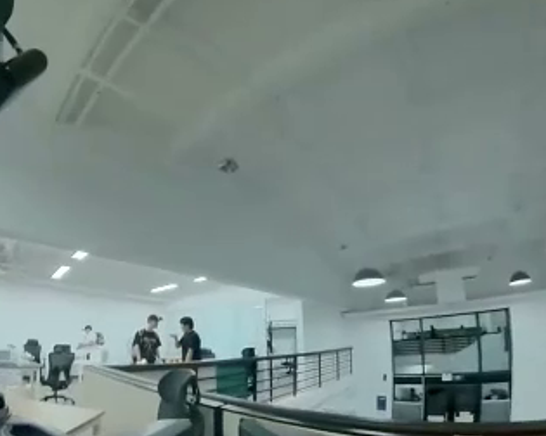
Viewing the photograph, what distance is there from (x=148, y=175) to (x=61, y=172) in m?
0.97

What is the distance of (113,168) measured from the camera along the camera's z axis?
2586 millimetres

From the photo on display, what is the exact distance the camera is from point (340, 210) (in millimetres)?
4494

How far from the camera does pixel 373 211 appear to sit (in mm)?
4581

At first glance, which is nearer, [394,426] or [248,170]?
[394,426]

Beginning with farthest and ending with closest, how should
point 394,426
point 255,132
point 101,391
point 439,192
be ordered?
point 439,192 → point 255,132 → point 101,391 → point 394,426

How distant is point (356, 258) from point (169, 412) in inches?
210.86

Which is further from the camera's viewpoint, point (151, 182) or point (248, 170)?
point (248, 170)

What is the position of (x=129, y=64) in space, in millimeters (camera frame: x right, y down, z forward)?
(-1215, -1486, 2143)

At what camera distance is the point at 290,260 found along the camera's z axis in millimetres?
4634

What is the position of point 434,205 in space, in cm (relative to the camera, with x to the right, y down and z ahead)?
(276.8, -33.3, 443.6)

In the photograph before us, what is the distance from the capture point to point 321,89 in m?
2.78

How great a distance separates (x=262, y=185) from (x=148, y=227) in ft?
5.79

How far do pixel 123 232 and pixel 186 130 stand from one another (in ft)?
4.34

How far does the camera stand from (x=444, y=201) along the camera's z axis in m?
4.36

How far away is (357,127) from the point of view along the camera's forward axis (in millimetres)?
3202

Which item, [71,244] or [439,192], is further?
[439,192]

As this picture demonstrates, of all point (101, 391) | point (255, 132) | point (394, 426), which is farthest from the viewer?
point (255, 132)

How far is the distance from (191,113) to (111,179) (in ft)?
3.60

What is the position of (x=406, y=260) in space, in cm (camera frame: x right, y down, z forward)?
(313.1, 85.5, 596.1)

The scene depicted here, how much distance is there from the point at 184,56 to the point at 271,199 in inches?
93.88

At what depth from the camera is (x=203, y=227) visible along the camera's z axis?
335.8 centimetres

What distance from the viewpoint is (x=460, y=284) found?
5493 millimetres
